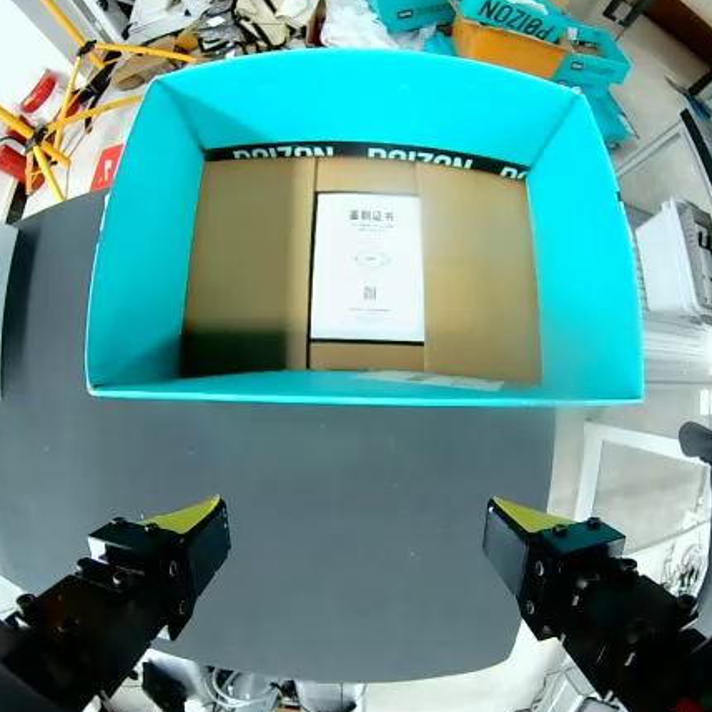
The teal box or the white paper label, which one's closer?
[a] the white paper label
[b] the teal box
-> b
